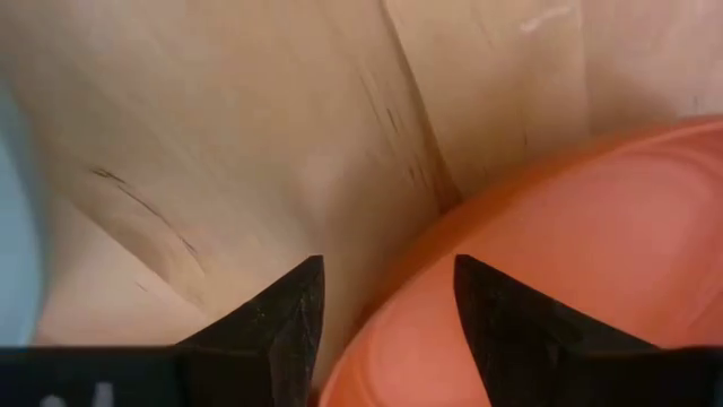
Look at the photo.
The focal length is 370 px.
(1) When you look at this photo, can you tell me which of the two, the spot at pixel [217, 295] or the spot at pixel [79, 192], is positioned farther away from the camera that took it?
[A] the spot at pixel [79, 192] [B] the spot at pixel [217, 295]
Solution: B
(2) What's the distance to the spot at pixel [293, 328] from the camera position?
[A] 4.7 inches [B] 2.8 inches [C] 7.9 inches
Solution: B
(3) Say whether the spot at pixel [119, 184] is located less than 10 inches from the camera that shot this.
[A] Yes [B] No
Solution: A
(4) How much distance separates the camera from the spot at pixel [88, 106]?
[A] 16.5 inches [B] 9.8 inches [C] 5.9 inches [D] 3.5 inches
Solution: D
